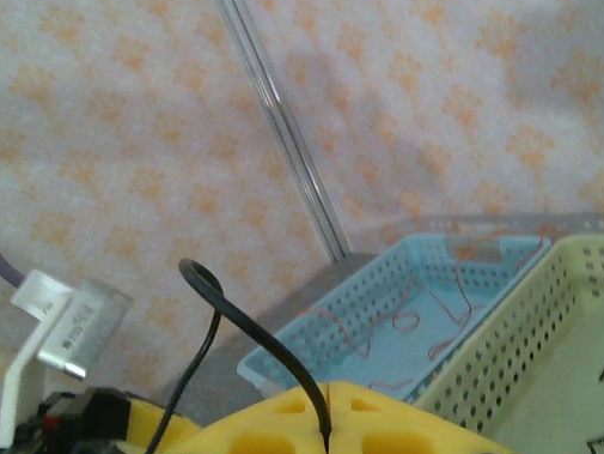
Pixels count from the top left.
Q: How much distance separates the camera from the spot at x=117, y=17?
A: 703 millimetres.
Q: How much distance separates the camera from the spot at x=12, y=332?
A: 640 millimetres.
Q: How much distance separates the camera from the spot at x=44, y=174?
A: 657 millimetres.
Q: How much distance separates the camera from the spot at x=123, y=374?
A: 715 millimetres.
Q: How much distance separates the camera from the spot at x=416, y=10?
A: 538 millimetres.
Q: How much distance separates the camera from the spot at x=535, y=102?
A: 480 millimetres.
